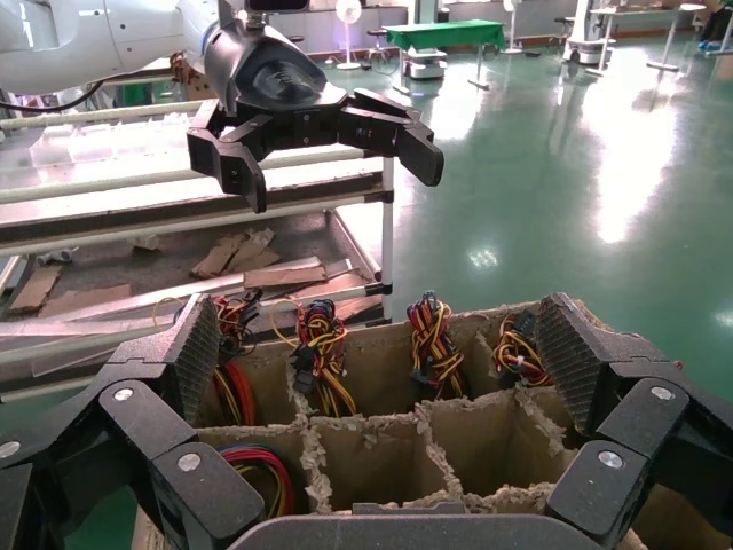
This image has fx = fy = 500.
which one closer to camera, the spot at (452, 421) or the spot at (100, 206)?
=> the spot at (452, 421)
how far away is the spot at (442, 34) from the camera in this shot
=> 17.0 feet
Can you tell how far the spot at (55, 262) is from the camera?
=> 5.1 feet
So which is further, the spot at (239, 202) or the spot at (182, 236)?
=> the spot at (182, 236)
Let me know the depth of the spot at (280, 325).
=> 4.5 feet
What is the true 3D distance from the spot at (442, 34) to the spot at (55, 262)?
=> 15.5 feet
